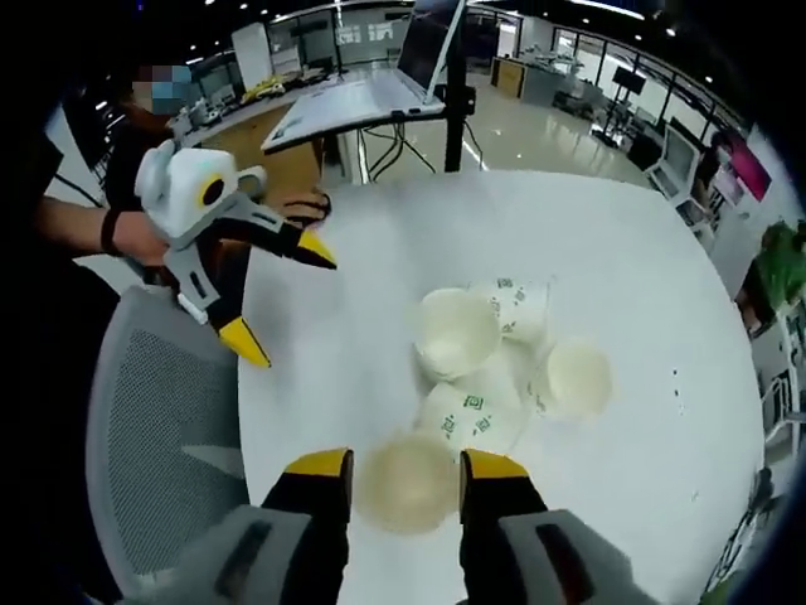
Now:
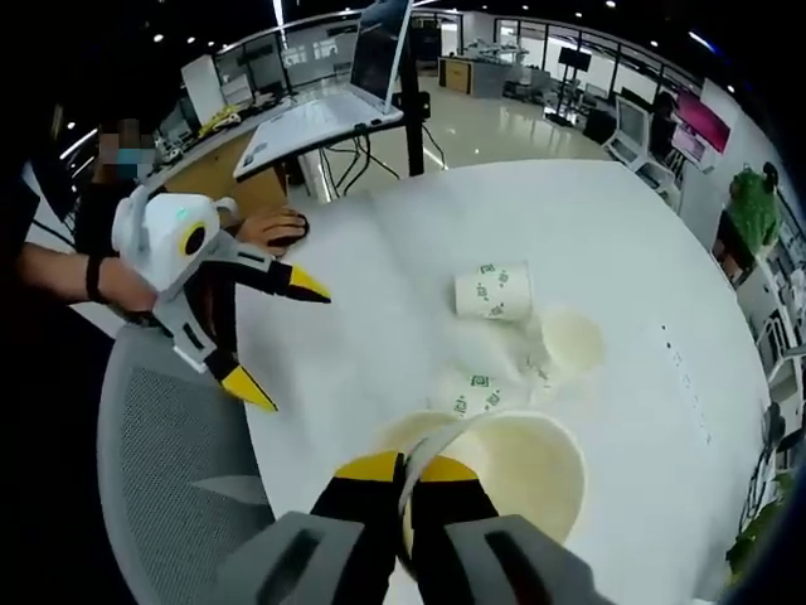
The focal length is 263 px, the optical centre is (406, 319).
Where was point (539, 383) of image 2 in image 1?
[536, 414]
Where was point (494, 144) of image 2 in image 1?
[535, 152]
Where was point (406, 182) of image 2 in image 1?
[440, 177]
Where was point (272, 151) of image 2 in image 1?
[305, 127]
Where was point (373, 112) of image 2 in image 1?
[414, 101]
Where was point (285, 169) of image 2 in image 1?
[322, 147]
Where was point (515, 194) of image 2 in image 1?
[549, 208]
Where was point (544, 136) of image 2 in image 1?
[588, 153]
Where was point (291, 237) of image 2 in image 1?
[311, 218]
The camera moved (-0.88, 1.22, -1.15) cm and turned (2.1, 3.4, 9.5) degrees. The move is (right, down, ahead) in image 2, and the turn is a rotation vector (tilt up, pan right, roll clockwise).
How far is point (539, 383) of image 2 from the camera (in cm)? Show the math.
Same point in image 1: (536, 414)
Lens distortion: too large to triangulate
Estimated depth ≈ 24.5 cm
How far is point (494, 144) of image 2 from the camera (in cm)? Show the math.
Same point in image 1: (535, 152)
Lens distortion: too large to triangulate
Estimated depth ≈ 201.6 cm
